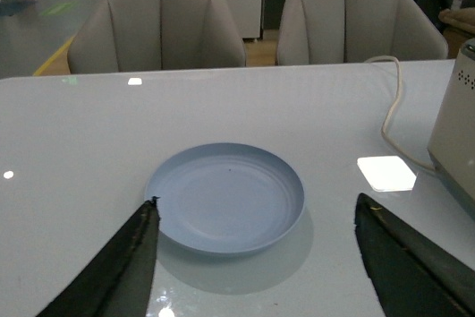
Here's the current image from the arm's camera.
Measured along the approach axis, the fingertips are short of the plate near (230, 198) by 272 millimetres.
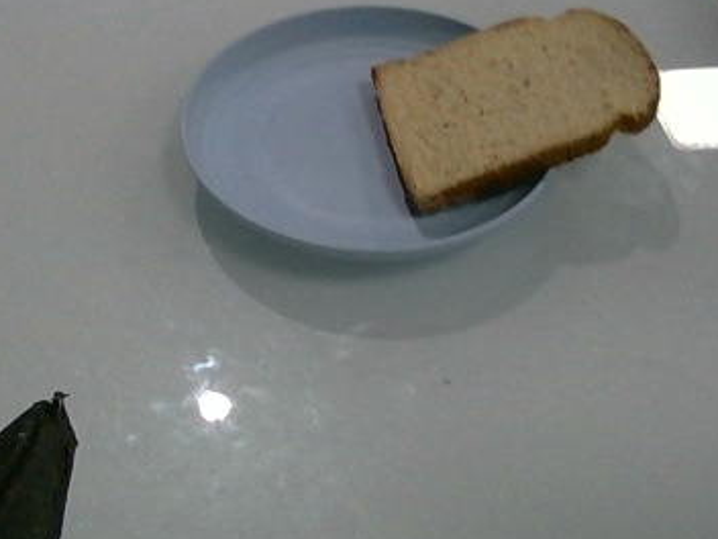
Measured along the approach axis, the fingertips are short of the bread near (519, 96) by 303 millimetres.
